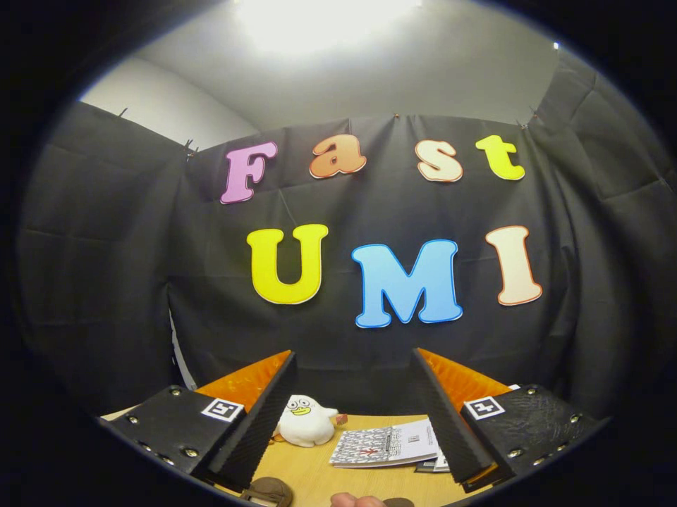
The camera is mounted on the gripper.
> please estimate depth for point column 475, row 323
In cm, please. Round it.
It's 64 centimetres away.
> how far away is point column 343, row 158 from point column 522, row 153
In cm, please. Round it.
About 83 centimetres apart.
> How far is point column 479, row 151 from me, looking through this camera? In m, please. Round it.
Depth: 0.76 metres.
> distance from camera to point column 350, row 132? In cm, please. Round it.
Close to 90 centimetres.
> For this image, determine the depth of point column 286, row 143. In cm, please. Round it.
Maybe 97 centimetres.
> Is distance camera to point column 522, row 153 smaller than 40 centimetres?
no
